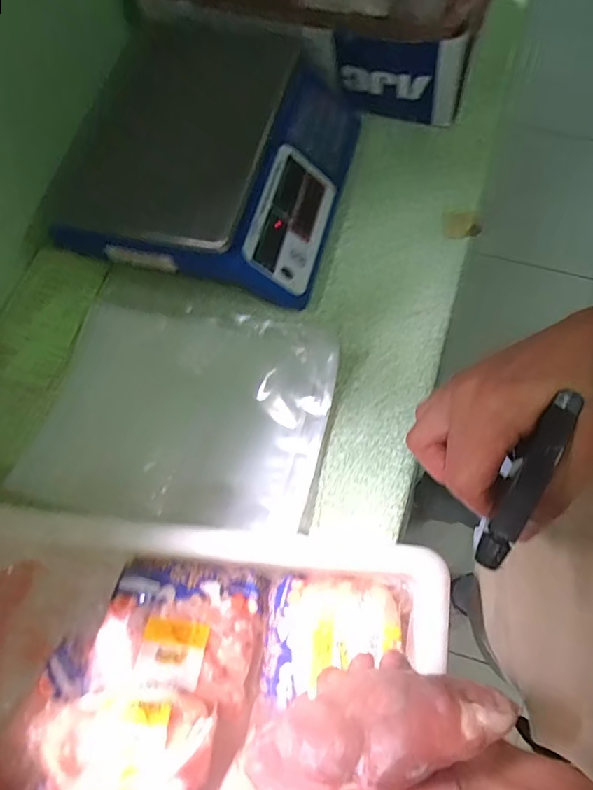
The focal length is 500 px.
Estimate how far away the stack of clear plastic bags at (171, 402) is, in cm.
60.4
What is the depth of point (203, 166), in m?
0.609
